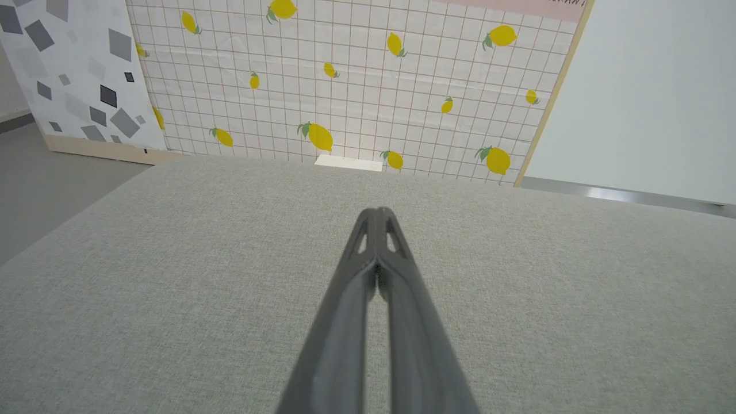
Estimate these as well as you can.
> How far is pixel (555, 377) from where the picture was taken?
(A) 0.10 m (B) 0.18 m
B
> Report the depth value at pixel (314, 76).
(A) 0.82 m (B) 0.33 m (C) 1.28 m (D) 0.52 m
A
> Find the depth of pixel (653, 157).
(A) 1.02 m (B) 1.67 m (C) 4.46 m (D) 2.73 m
A
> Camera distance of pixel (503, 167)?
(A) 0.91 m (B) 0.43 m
A
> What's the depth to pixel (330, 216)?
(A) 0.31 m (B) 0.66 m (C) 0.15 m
A
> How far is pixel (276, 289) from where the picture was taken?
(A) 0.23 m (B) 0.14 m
A
